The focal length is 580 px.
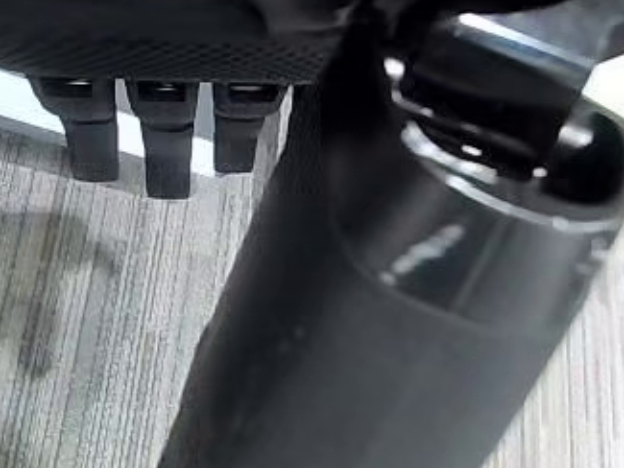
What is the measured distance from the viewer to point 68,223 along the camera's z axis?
2.128 ft

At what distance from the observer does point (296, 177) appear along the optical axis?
0.243 feet

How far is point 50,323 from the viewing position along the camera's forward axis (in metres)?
0.629

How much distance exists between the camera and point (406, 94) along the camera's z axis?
6.7cm

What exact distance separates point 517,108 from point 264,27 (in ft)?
0.100

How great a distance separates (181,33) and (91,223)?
64.7 centimetres

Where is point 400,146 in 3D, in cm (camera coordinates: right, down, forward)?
(0.9, -1.0, 6.4)

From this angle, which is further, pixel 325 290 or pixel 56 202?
pixel 56 202

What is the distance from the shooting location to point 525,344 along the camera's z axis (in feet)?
0.233

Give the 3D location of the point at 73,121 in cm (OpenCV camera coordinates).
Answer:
(-5.6, -2.6, 12.9)

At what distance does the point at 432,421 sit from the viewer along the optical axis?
0.246 ft

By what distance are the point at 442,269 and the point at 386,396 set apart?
18mm

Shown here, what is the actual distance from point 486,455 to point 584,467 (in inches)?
49.29

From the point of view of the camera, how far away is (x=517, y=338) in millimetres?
70

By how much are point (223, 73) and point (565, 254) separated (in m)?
0.047

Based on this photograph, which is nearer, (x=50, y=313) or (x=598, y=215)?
(x=598, y=215)

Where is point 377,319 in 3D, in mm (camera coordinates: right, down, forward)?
(7, 10, 70)

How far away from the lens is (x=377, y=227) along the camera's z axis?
0.218 feet

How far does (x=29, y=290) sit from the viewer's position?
617 millimetres

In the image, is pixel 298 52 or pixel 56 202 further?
pixel 56 202

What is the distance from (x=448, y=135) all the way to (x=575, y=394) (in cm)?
123.9
